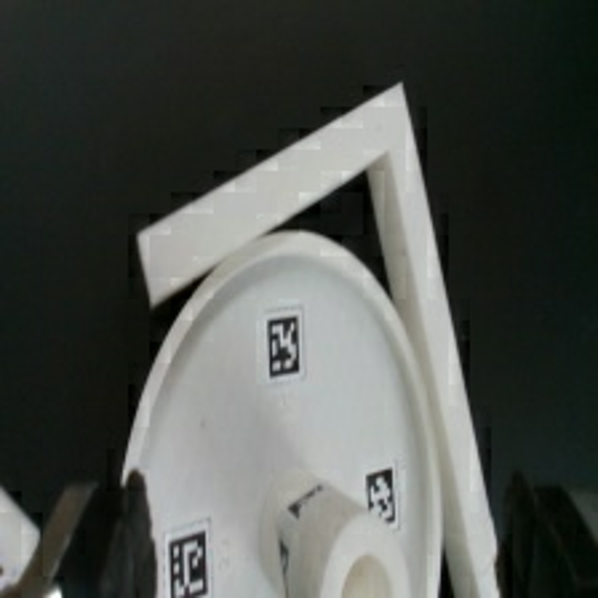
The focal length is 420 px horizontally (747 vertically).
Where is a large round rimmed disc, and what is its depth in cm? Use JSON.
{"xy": [289, 353], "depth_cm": 26.0}
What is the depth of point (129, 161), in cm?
24.0
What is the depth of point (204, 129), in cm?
25.5
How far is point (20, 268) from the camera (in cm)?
21.9
